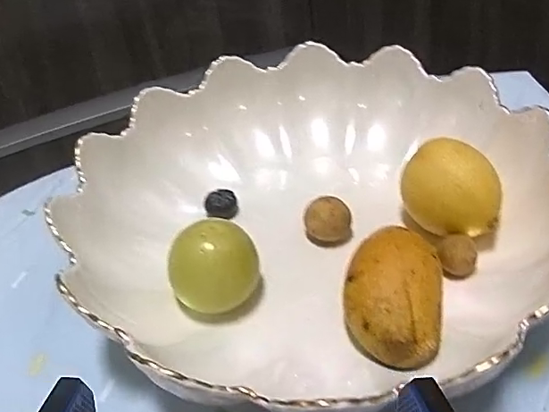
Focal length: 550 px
### I need the actual distance from the white scalloped bowl seen at (319, 122) to the green fruit seen at (214, 272), not the on-screen one. No need to be exact. Spell it out.
Six inches

### How wide must the gripper open to fit around the green fruit seen at (214, 272)? No need to be exact. Spell it out.
Two inches

### which one is more distant the green fruit seen at (214, 272) or the white scalloped bowl seen at (319, 122)
The white scalloped bowl

